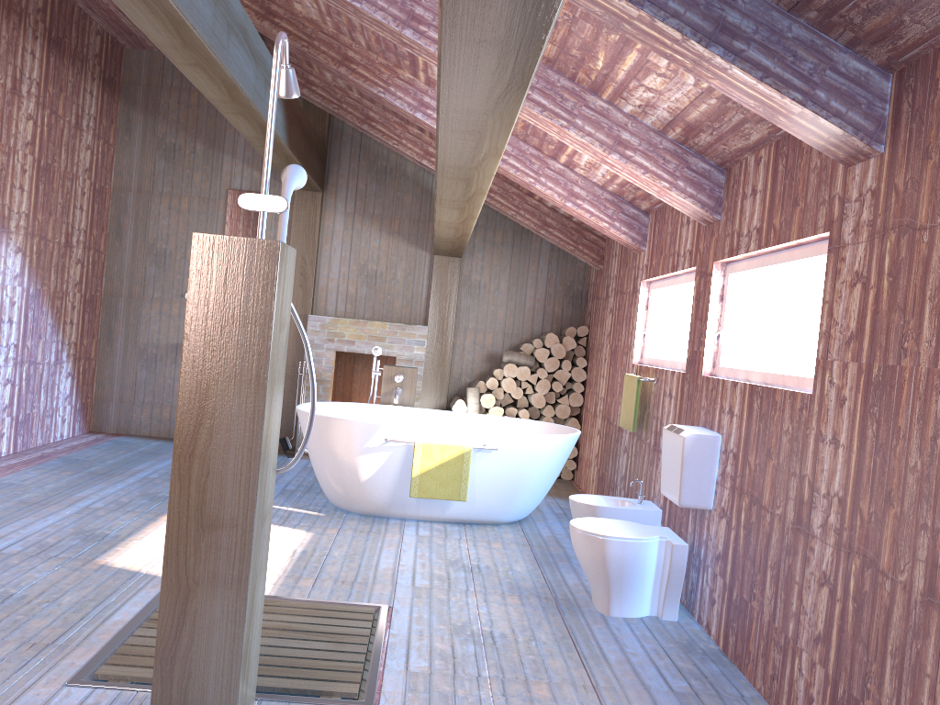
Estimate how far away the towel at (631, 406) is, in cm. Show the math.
Opposite edges: (633, 374), (627, 430)
Actual span ≈ 36.9 cm
Span in pixels = √((633 − 627)² + (430 − 374)²) = 56 px
Focal length ≈ 810 px
Depth = focal length × actual span ÷ span in pixels = 810 × 36.9 ÷ 56 = 533.7 cm
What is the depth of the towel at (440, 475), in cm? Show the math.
Opposite edges: (412, 468), (469, 474)
Actual span ≈ 36.2 cm
Span in pixels = √((469 − 412)² + (474 − 468)²) = 57 px
Depth = focal length × actual span ÷ span in pixels = 810 × 36.2 ÷ 57 = 514.4 cm
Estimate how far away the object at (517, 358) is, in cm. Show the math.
Opposite edges: (502, 356), (536, 362)
Actual span ≈ 32.2 cm
Span in pixels = √((536 − 502)² + (362 − 356)²) = 35 px
Depth = focal length × actual span ÷ span in pixels = 810 × 32.2 ÷ 35 = 745.2 cm
